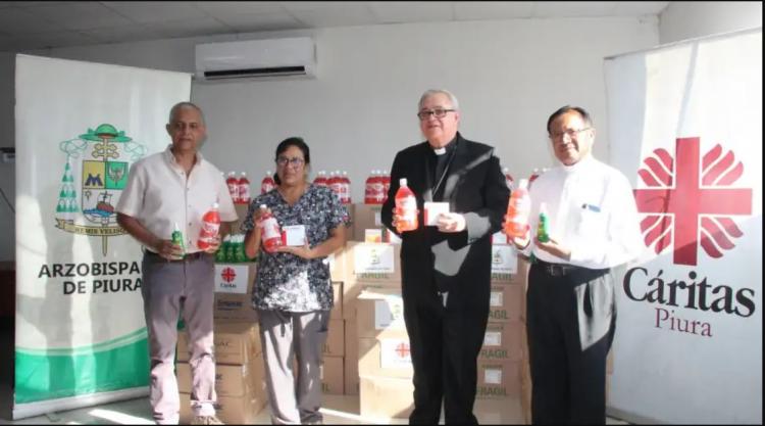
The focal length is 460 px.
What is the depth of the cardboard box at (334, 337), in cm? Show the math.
Edge pixels: (335, 319), (334, 356)
Actual size: about 21.8 cm
Size in pixels = sqrt((335 - 334)^2 + (356 - 319)^2) = 37 px
Depth = focal length * actual size / size in pixels = 460 * 21.8 / 37 = 271.0 cm
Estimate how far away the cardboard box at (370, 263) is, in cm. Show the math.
Edge pixels: (346, 263), (400, 263)
Actual size: about 30.3 cm
Size in pixels = 400 - 346 = 54 px
Depth = focal length * actual size / size in pixels = 460 * 30.3 / 54 = 258.1 cm
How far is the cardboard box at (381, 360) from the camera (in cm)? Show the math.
Edge pixels: (357, 359), (411, 359)
Actual size: about 27.3 cm
Size in pixels = 411 - 357 = 54 px
Depth = focal length * actual size / size in pixels = 460 * 27.3 / 54 = 232.6 cm
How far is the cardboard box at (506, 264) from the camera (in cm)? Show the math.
Edge pixels: (505, 244), (505, 281)
Actual size: about 19.2 cm
Size in pixels = 281 - 244 = 37 px
Depth = focal length * actual size / size in pixels = 460 * 19.2 / 37 = 238.7 cm
